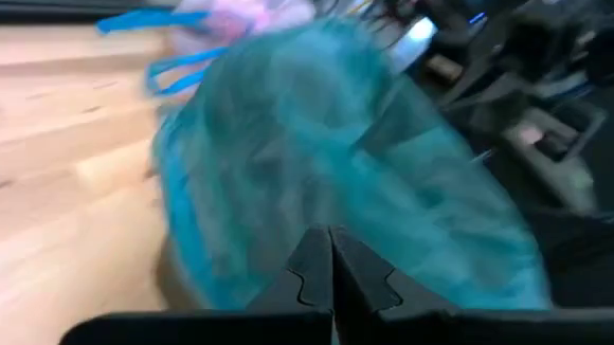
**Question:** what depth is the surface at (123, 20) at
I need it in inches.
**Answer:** The camera is 17.9 inches from the surface at (123, 20).

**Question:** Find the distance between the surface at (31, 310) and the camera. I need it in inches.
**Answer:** The camera is 9.8 inches from the surface at (31, 310).

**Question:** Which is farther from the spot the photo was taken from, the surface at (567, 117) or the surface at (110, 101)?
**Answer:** Looks like the surface at (110, 101).

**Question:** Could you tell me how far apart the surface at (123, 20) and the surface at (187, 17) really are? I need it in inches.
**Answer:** Close to 3.3 inches.

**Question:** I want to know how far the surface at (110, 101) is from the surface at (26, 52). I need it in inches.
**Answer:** I'd say 3.6 inches.

